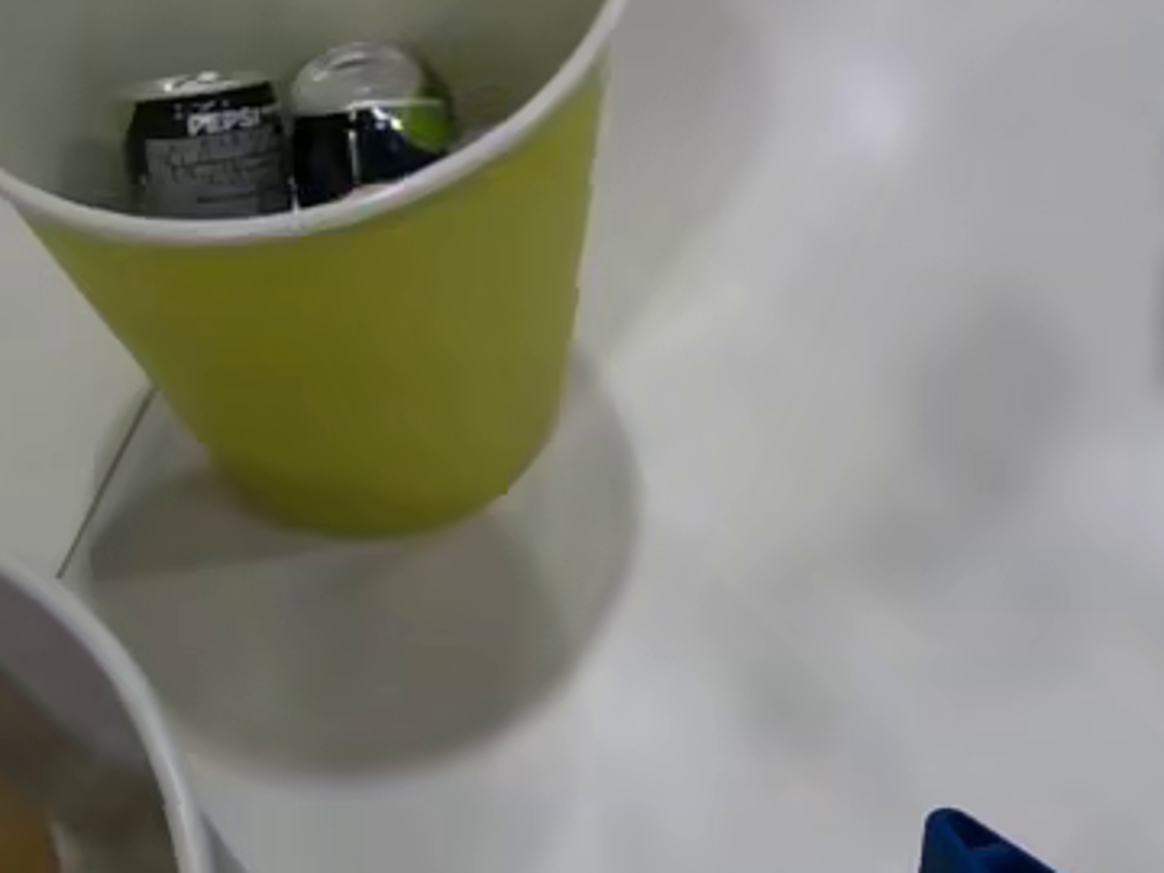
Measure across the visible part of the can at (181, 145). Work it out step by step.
Actual size ≈ 5.7 cm
Edges: (124, 145), (286, 145)
Apparent size = 286 - 124 = 162 px
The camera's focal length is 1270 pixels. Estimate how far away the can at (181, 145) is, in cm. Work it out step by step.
Distance from the camera = focal length · actual size / apparent size = 1270 · 5.7 / 162 = 44.7 cm
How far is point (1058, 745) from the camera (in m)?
0.448
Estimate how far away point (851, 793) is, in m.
0.449
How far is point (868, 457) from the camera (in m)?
0.506
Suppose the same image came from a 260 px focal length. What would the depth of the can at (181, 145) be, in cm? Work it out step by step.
Distance from the camera = focal length · actual size / apparent size = 260 · 5.7 / 162 = 9.1 cm
